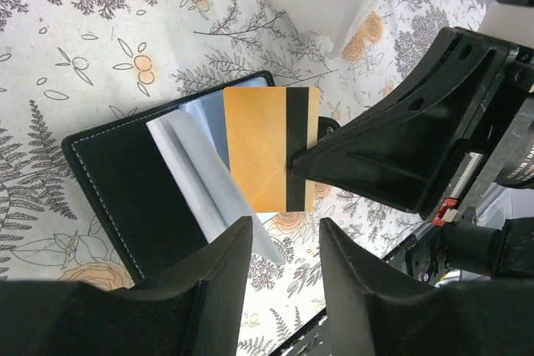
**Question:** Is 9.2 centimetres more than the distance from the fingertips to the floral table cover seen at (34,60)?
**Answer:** No.

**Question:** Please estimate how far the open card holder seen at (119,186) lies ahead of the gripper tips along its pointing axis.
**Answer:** Approx. 1 centimetre.

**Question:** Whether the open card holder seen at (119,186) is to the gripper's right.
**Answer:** No.

